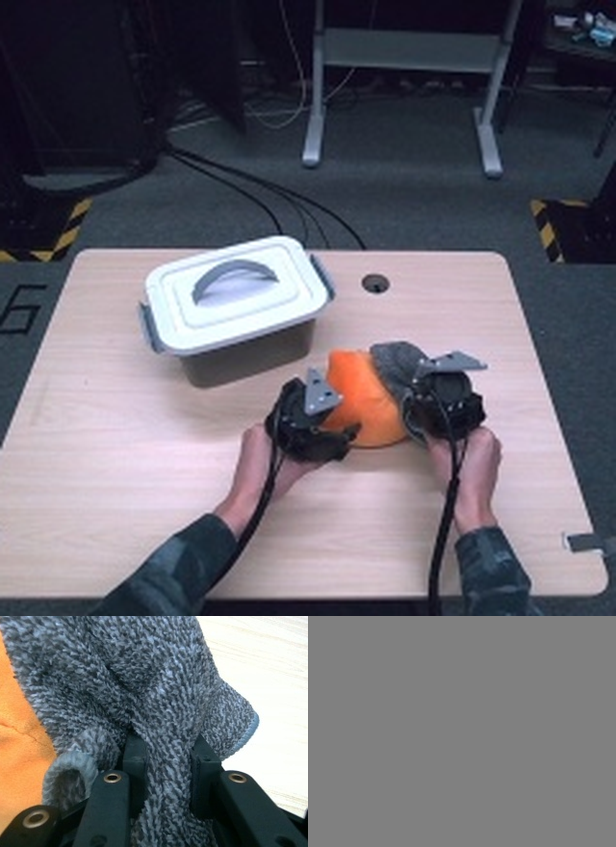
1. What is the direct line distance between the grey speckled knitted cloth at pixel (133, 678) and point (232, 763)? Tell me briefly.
They're about 132 millimeters apart.
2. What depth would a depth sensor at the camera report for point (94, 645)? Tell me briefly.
76 millimeters.
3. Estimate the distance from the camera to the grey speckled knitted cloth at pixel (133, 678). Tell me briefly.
83 millimeters, roughly.
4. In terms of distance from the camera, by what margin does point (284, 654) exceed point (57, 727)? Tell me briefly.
The gap is 181 millimeters.
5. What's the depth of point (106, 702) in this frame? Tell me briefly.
Roughly 83 millimeters from the viewpoint.
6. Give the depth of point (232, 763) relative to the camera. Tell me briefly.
It's roughly 180 millimeters from the lens.
